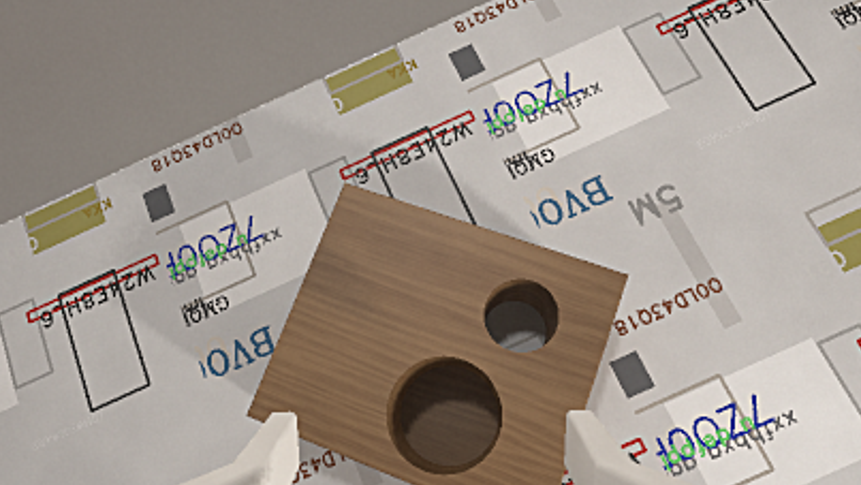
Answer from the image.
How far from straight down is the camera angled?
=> 18 degrees
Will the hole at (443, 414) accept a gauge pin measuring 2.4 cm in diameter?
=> yes
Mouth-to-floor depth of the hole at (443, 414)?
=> 3.8 cm
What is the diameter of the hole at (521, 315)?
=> 2.7 cm
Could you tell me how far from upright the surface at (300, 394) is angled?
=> 90 degrees
